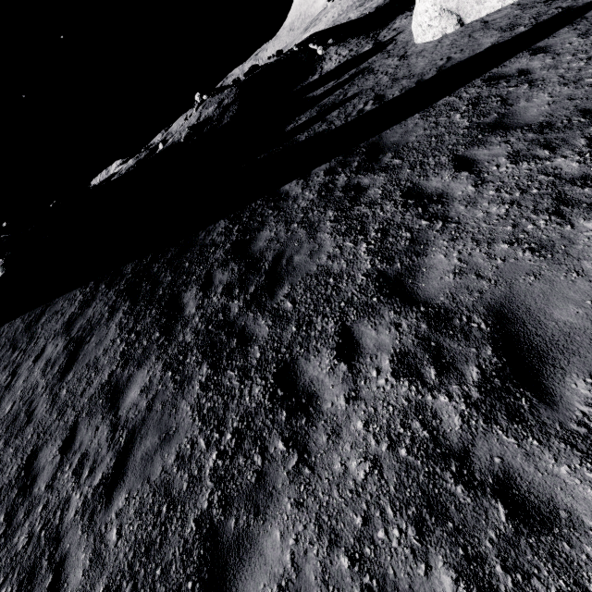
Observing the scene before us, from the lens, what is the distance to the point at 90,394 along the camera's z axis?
6.40m

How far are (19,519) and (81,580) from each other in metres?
2.43

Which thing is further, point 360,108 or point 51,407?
point 360,108

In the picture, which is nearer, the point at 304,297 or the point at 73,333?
the point at 304,297

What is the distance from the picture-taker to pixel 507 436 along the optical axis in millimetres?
2748

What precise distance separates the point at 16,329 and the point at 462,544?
13680 mm

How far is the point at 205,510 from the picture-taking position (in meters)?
3.70

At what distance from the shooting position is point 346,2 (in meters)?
64.0

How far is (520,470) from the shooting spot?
256 cm

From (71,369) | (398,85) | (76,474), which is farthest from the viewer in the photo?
(398,85)

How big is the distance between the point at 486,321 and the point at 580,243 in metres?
1.46

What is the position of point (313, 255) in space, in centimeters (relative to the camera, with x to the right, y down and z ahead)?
(34, -80, 588)

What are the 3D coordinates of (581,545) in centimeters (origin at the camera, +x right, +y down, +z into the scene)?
(208, 182, 216)

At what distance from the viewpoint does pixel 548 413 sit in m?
2.71

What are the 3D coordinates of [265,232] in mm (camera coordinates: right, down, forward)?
(-740, -1560, 7289)

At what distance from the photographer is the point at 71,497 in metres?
4.92

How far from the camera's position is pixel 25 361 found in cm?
881

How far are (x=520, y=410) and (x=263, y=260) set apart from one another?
5.09 metres

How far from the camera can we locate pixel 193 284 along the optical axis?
24.0 feet

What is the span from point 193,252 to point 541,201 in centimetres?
765

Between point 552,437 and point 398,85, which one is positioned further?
point 398,85

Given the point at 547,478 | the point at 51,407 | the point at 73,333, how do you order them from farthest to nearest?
the point at 73,333
the point at 51,407
the point at 547,478

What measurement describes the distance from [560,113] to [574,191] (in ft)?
7.04
